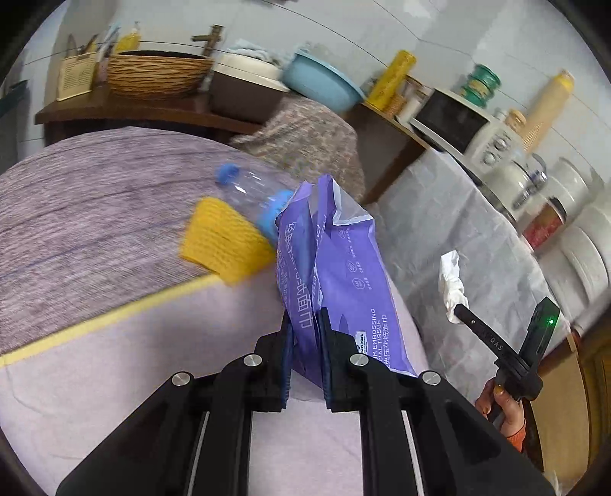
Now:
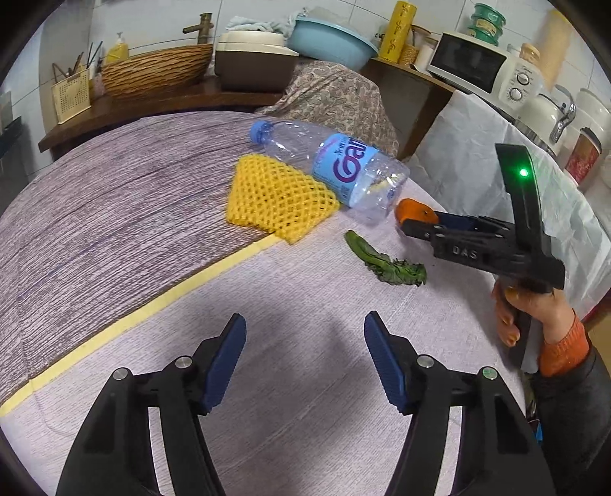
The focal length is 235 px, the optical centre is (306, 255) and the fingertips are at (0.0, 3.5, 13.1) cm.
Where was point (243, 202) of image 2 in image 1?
[196, 241]
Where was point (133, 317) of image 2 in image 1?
[97, 322]
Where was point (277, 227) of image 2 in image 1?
[220, 269]
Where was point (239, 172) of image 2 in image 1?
[197, 214]
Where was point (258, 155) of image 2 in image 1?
[215, 201]
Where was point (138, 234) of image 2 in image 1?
[107, 250]
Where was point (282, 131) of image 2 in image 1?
[242, 179]
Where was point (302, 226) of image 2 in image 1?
[240, 273]
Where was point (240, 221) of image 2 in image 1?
[191, 257]
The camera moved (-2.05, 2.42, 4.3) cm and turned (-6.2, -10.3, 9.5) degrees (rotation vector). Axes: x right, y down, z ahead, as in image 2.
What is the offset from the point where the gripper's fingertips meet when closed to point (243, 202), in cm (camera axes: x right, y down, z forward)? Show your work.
Same point in image 1: (196, 241)
Lens distortion: too large to triangulate
Estimated depth ≈ 19.4 cm
Right of the camera ≈ -5.5 cm
Down from the camera ≈ -4.6 cm
Offset = (right, down, depth) − fingertips = (-5.5, -4.6, 19.4) − (0.0, 3.5, 13.1) = (-5.5, -8.1, 6.3) cm
Between the fingers? no
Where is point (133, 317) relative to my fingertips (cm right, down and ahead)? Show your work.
Same point in image 1: (97, 322)
Lens distortion: too large to triangulate
Estimated depth ≈ 12.7 cm
Right of the camera ≈ -12.2 cm
Down from the camera ≈ 4.3 cm
Offset = (right, down, depth) − fingertips = (-12.2, 4.3, 12.7) − (0.0, 3.5, 13.1) = (-12.2, 0.8, -0.4) cm
Between the fingers? no
